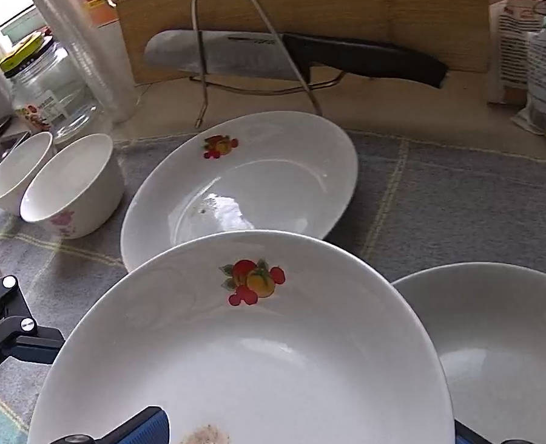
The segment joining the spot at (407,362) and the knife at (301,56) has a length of 28.3 cm.
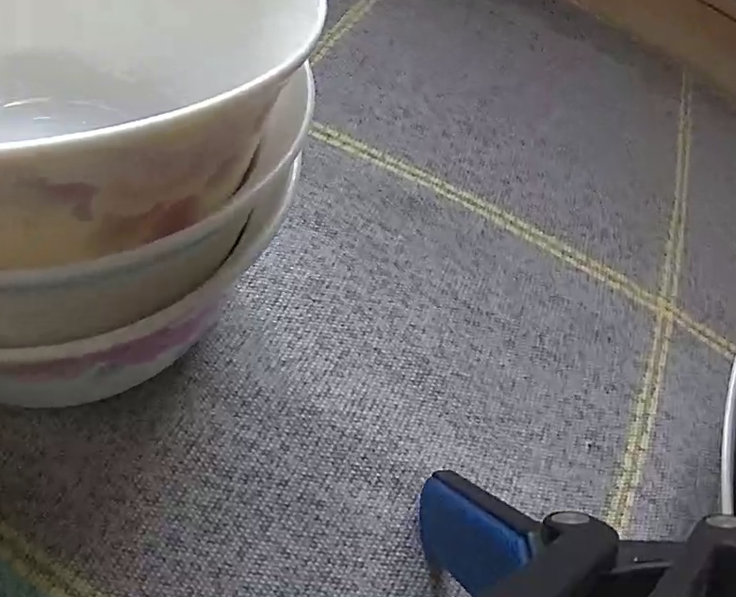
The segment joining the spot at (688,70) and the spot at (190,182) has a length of 31.1 cm.
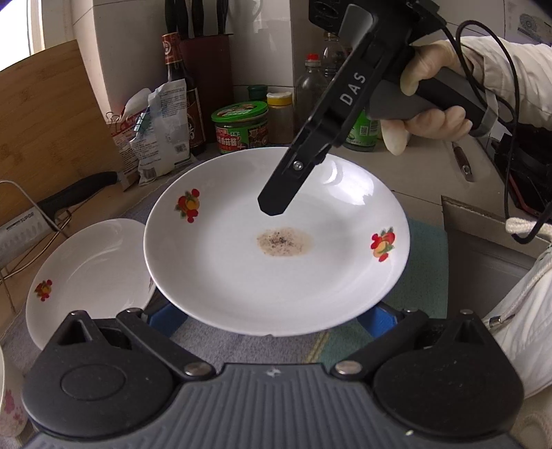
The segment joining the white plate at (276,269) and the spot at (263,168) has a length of 10.2 cm.
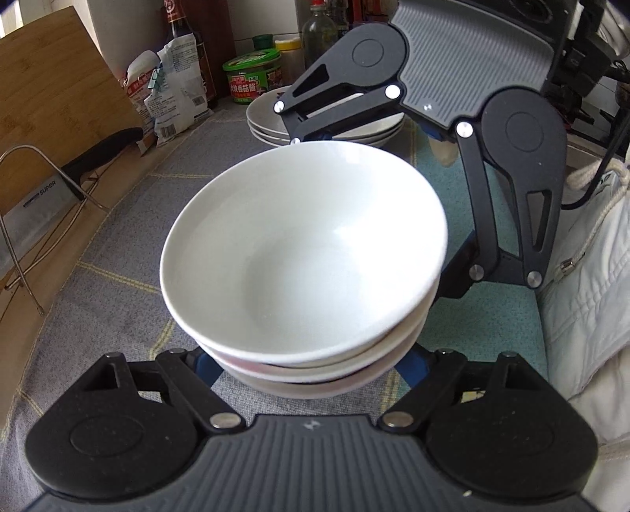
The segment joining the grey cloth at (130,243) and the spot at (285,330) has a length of 22.1 cm.
